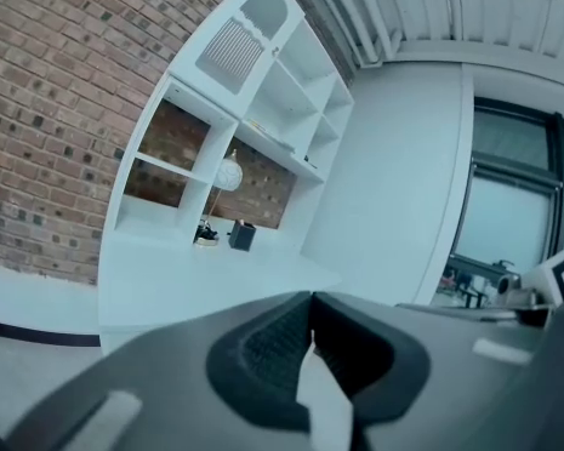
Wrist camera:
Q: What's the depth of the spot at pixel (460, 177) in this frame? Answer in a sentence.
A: The distance between the lens and the spot at pixel (460, 177) is 83.8 cm.
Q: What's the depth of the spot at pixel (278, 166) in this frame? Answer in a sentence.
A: The distance between the lens and the spot at pixel (278, 166) is 121.6 cm.
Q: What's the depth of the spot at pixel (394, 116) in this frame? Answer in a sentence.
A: The distance between the lens and the spot at pixel (394, 116) is 113.2 cm.
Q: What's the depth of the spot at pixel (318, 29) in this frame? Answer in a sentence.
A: The distance between the lens and the spot at pixel (318, 29) is 93.2 cm.
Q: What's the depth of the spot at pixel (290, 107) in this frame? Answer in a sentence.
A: The distance between the lens and the spot at pixel (290, 107) is 93.9 cm.
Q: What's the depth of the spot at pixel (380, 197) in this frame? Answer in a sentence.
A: The distance between the lens and the spot at pixel (380, 197) is 115.4 cm.
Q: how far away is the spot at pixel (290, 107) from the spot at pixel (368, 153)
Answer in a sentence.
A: A straight line from the spot at pixel (368, 153) to the spot at pixel (290, 107) would be 70.3 cm long.
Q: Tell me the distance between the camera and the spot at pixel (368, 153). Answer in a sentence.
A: Relative to the camera, the spot at pixel (368, 153) sits at a depth of 123.6 cm.
